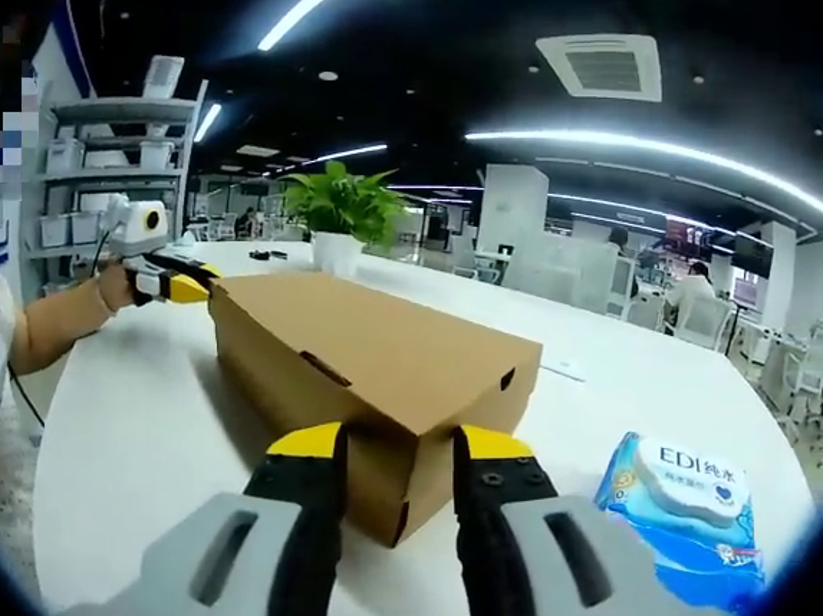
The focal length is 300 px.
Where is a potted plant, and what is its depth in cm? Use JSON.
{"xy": [349, 211], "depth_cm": 78.5}
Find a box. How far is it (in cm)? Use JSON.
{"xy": [321, 348], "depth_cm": 15.1}
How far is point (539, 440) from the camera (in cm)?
22.5
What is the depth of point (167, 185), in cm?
197.0
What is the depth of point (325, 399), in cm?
12.9
